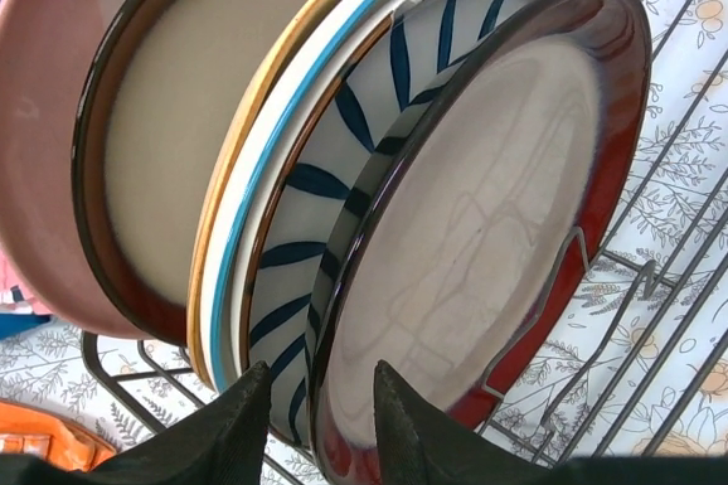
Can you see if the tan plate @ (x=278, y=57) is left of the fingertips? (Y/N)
Y

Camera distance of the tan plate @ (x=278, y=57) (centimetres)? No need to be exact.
13

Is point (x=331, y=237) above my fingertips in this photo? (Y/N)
Y

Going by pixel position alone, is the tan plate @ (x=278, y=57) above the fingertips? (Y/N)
Y

